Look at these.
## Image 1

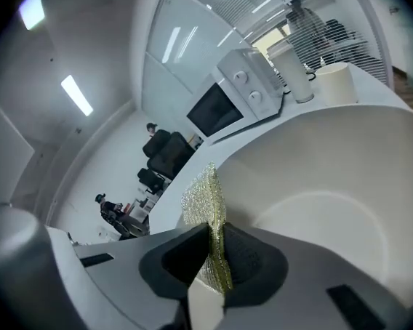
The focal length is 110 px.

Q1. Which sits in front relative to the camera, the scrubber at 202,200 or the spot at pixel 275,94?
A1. scrubber at 202,200

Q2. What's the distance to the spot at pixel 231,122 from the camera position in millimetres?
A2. 434

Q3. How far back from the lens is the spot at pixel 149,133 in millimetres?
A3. 3246

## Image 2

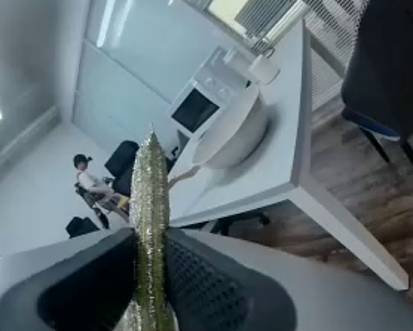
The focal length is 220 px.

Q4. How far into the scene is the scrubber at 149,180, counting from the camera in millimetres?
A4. 113

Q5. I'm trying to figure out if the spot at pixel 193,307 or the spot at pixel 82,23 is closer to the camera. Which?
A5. spot at pixel 193,307

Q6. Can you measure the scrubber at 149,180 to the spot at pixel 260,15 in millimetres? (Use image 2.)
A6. 1868

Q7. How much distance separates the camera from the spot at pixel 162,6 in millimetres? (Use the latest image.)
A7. 1672

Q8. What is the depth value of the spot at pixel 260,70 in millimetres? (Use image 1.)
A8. 266

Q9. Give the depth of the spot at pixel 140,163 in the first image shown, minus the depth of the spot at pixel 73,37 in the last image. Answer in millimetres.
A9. 870

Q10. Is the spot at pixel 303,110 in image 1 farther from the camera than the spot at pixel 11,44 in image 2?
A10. No

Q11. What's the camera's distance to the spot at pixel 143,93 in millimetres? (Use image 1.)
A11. 2324

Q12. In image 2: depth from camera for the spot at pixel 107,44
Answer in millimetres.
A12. 2193

